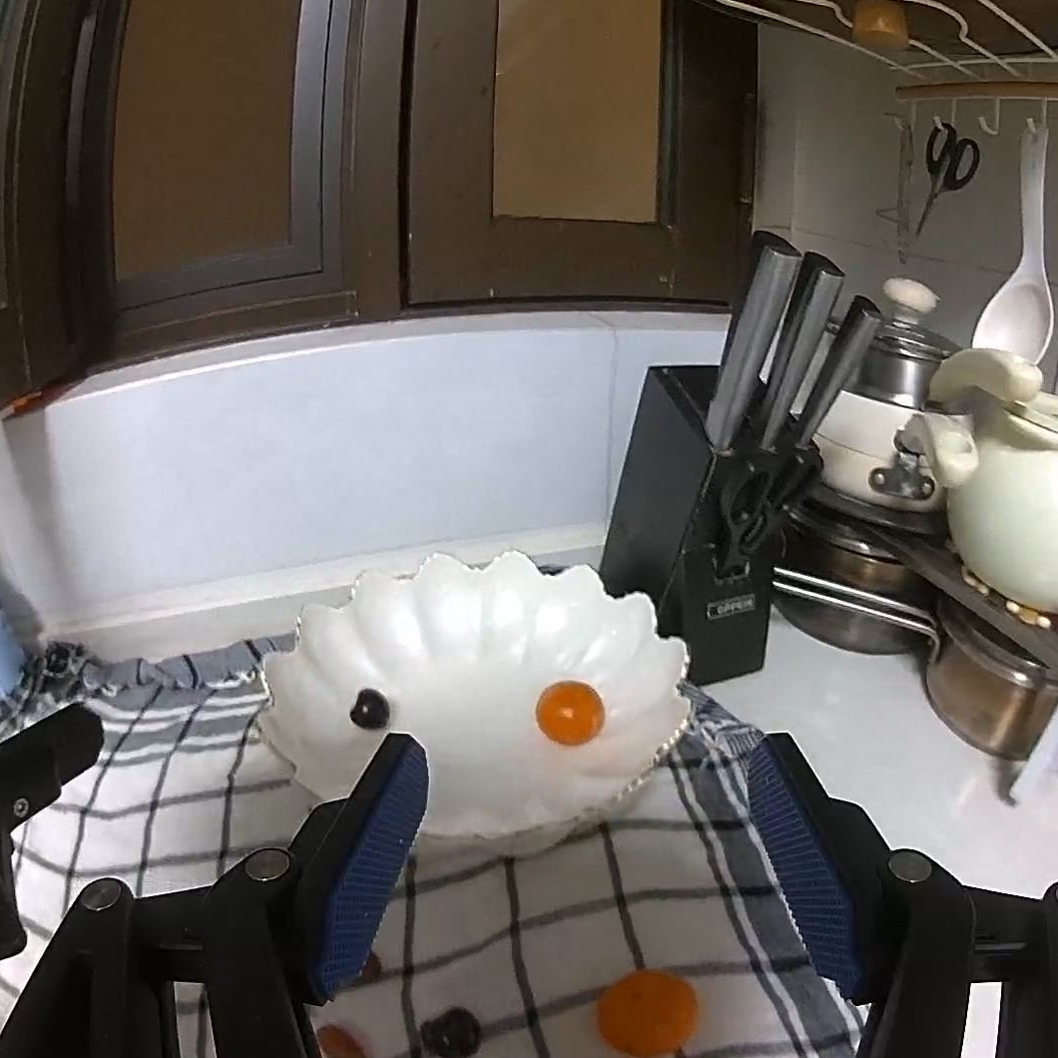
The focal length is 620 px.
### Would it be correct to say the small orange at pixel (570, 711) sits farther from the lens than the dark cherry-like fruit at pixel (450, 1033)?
yes

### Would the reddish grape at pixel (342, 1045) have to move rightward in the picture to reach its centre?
yes

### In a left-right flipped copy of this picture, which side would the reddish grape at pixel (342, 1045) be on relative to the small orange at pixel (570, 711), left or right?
right

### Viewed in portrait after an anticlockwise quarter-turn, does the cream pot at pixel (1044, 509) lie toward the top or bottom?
top

